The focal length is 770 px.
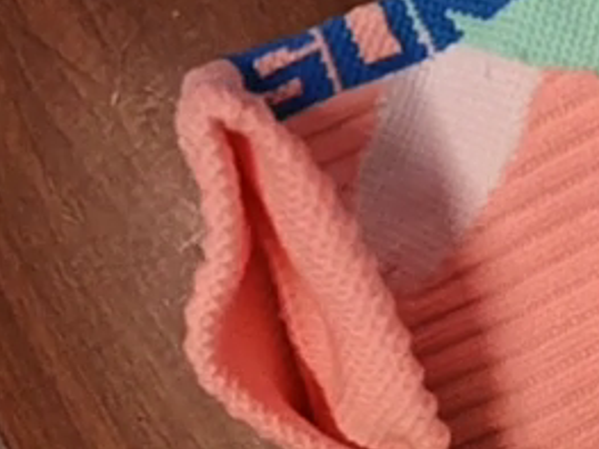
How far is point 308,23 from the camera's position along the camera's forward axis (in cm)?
12.3

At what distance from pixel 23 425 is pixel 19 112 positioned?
0.190ft

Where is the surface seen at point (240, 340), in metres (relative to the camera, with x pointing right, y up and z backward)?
(-0.008, -0.015, -0.100)

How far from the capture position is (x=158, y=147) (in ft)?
0.424

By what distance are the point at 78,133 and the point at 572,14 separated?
0.086 m

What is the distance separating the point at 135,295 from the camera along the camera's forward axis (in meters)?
0.129

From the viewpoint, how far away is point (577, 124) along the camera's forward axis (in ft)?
0.322

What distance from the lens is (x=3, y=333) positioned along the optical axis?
13.7 cm

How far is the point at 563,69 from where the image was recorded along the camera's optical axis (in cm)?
9.9

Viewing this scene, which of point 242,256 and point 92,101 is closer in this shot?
point 242,256

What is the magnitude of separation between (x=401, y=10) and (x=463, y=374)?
0.051 metres

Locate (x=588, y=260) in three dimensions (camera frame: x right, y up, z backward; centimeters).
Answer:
(3.8, -0.6, -9.7)

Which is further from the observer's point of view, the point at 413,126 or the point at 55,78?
the point at 55,78

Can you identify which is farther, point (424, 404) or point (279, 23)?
point (279, 23)

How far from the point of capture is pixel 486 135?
10.1 cm

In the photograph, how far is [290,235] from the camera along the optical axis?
9.6 centimetres

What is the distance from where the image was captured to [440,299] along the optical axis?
10.1 centimetres

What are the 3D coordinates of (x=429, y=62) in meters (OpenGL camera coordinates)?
(0.018, 0.022, -0.104)

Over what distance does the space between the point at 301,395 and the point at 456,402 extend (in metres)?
0.020

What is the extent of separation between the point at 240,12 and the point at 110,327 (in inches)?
2.28

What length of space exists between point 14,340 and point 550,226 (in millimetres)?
96
